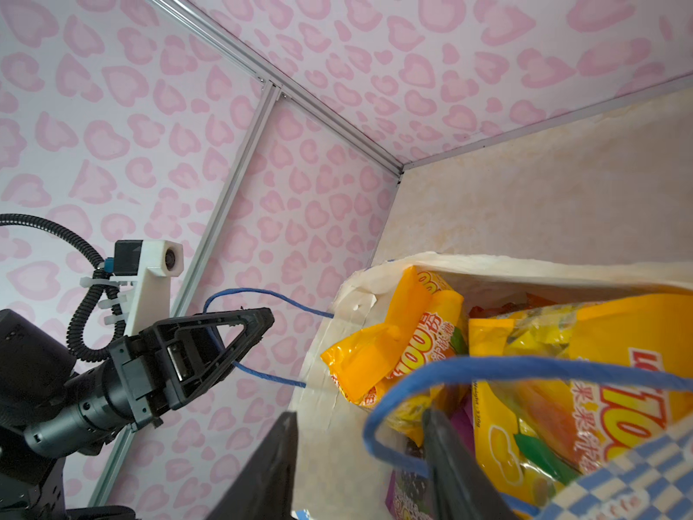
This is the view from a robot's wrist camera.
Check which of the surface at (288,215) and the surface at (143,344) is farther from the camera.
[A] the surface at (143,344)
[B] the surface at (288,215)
[B] the surface at (288,215)
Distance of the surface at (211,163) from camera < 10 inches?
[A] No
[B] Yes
[A] No
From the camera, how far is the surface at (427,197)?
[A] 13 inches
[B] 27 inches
[B] 27 inches
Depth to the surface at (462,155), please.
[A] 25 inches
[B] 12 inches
[A] 25 inches
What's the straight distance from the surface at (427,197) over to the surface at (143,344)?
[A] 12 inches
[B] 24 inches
[B] 24 inches
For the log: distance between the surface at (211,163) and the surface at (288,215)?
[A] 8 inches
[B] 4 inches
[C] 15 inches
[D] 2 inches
[A] 8 inches
